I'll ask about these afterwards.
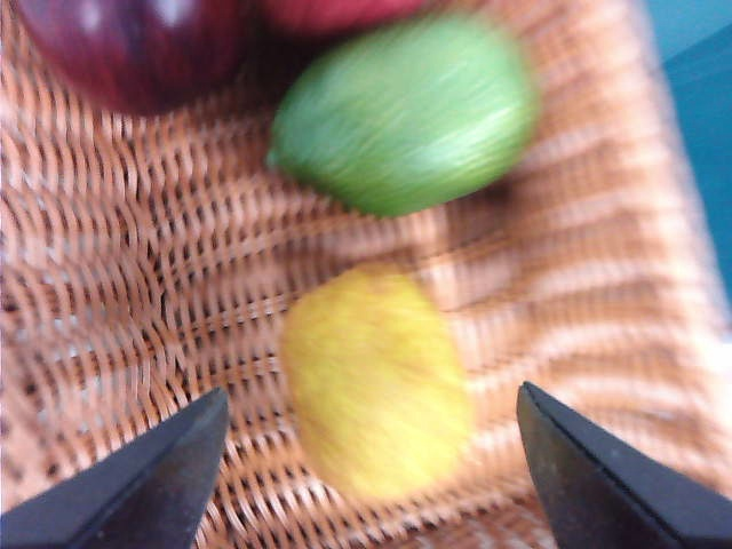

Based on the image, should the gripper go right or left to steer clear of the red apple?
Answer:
right
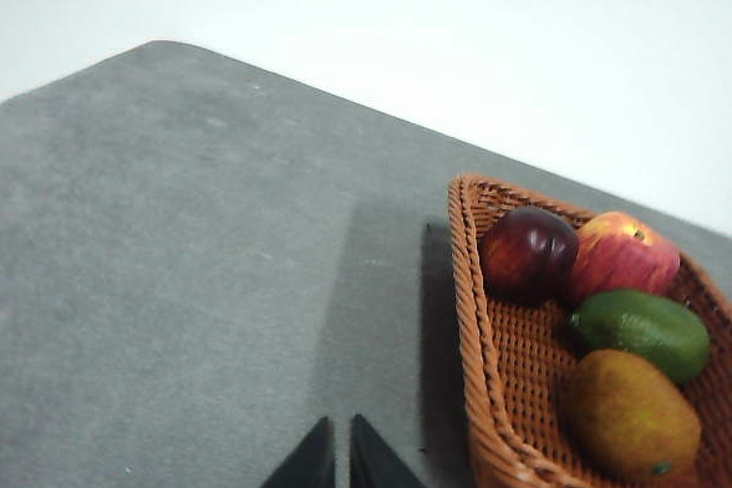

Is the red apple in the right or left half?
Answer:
right
